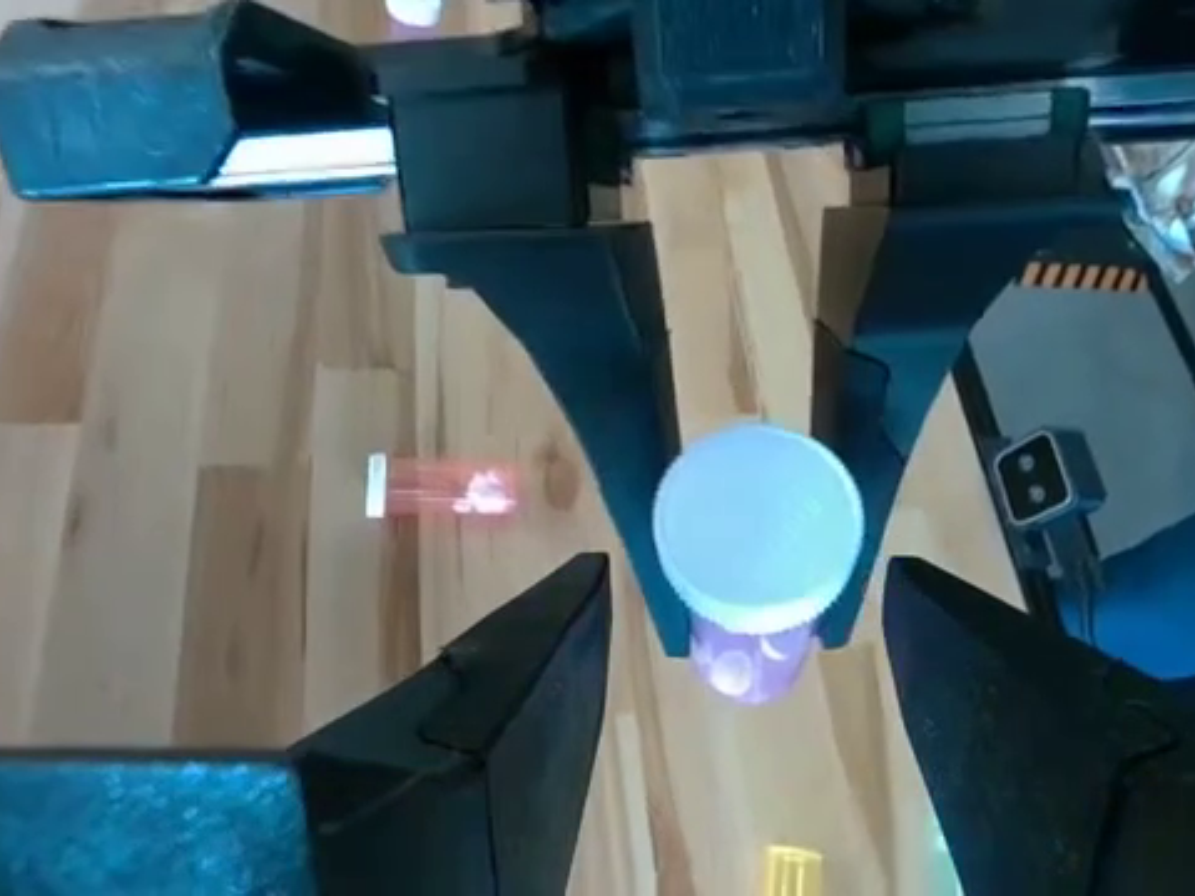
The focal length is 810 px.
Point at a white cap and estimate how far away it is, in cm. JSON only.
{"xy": [760, 499], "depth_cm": 9.9}
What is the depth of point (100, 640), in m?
0.297
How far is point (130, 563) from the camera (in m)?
0.310
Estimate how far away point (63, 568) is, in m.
0.303
